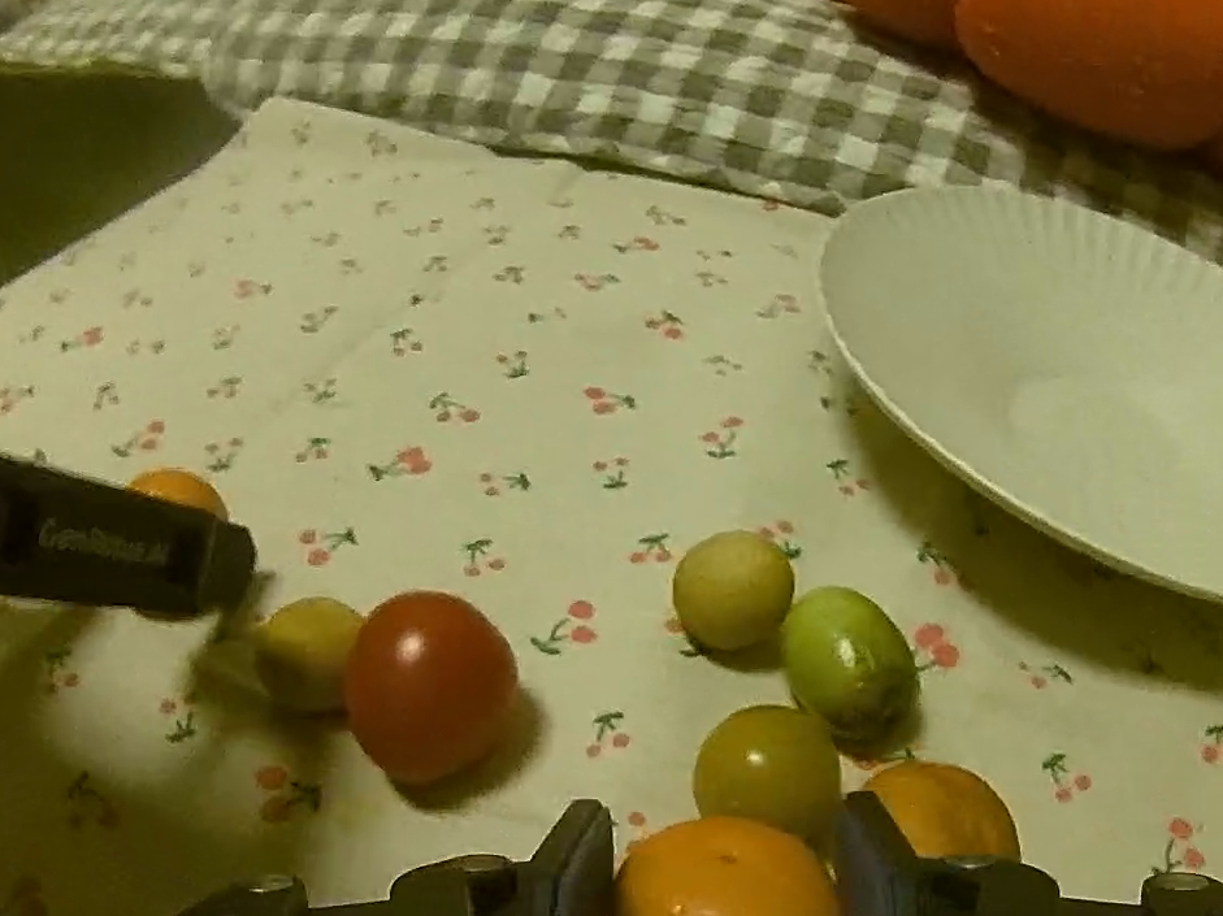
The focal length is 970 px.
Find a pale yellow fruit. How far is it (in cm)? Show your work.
Position in the image: (731, 587)
Endpoints: (733, 530), (733, 654)
Size in the image = 654 - 530 = 124 px
Actual size: about 2.7 cm
Distance from the camera = focal length * actual size / size in the image = 970 * 2.7 / 124 = 21.1 cm
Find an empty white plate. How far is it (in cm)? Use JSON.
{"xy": [1124, 416], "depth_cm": 31.0}
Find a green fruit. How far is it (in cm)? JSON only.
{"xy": [848, 661], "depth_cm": 20.1}
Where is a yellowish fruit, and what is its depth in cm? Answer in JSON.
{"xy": [308, 655], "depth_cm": 18.8}
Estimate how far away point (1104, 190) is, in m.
0.373
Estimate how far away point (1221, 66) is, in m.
0.320
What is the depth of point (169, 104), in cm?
45.2
